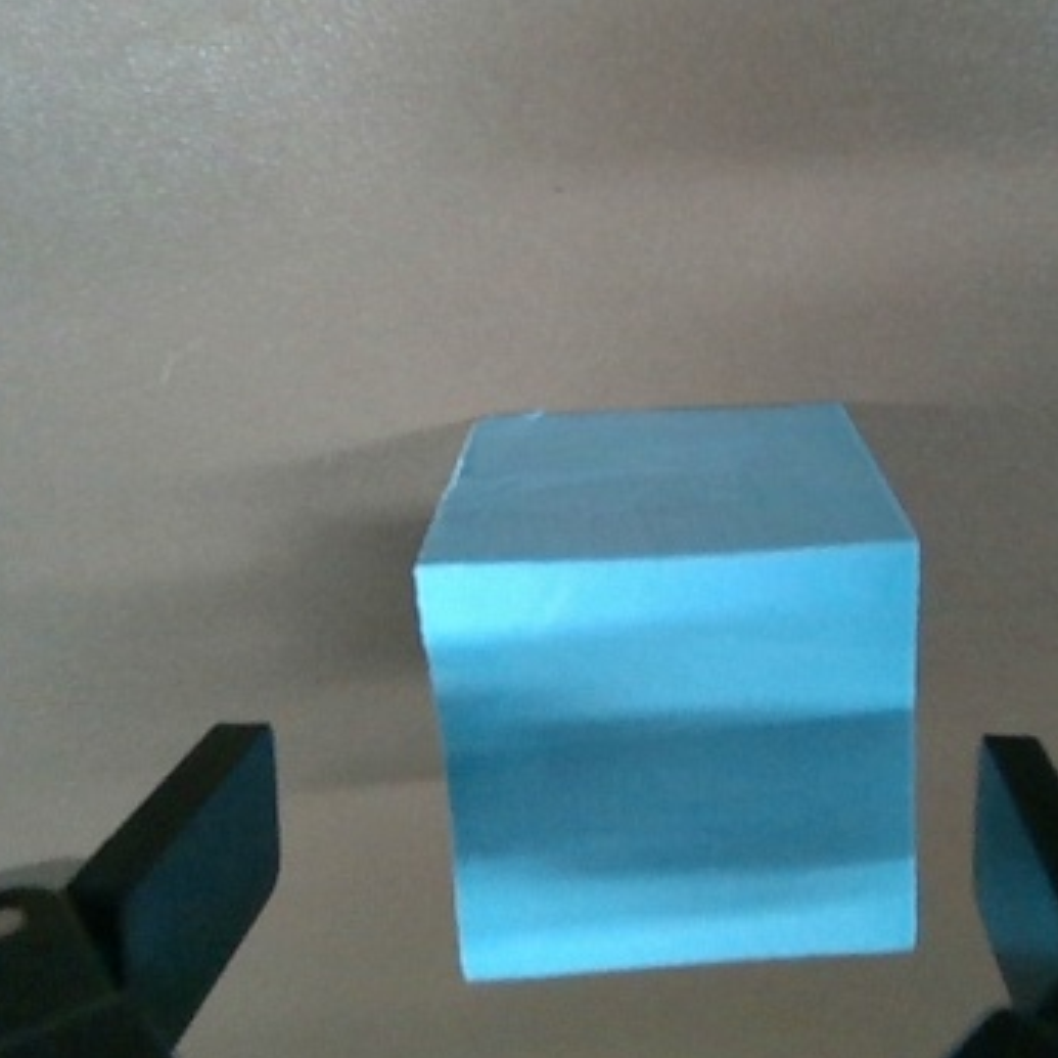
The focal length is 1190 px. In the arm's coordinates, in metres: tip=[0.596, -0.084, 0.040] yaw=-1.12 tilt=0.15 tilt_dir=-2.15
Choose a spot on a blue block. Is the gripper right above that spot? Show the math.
Blue block: pixel (670, 599)
Going straight down, the gripper lands at: (628, 803)
Error right in the image ≈ 0.006 m
Error up in the image ≈ 0.038 m
Image right, in the arm's axes = (cos(yaw), sin(yaw)) = (cos(-1.12), sin(-1.12)) = (0.436, -0.900)
Image up, in the arm's axes = (-sin(yaw), cos(yaw)) = (0.900, 0.436)
Move = error right × image right + error up × image up = 0.006 × (0.436, -0.900) + 0.038 × (0.900, 0.436) = (0.037, 0.011) m
Target = tip + move = (0.596, -0.084) + (0.037, 0.011) = (0.633, -0.073) m
Length of the move = √(0.037² + 0.011²) = 0.039 m
Lined up (within 0.02 m)? 0.039 ≥ 0.02, so no
